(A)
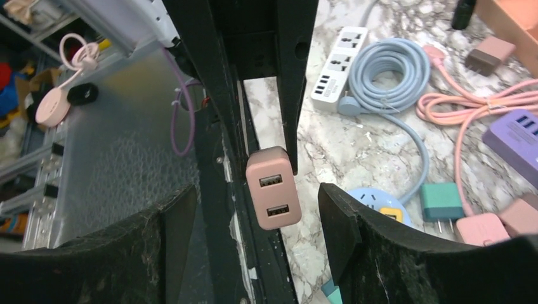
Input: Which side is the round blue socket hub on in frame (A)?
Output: Right.
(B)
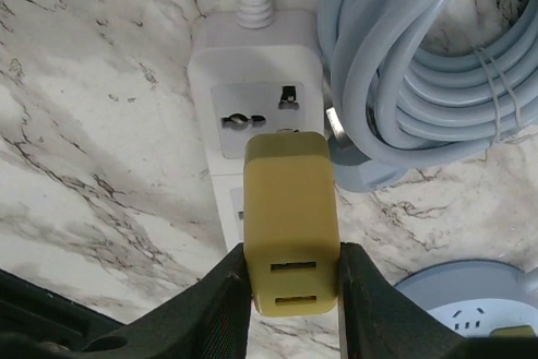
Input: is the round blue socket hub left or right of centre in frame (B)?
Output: Right.
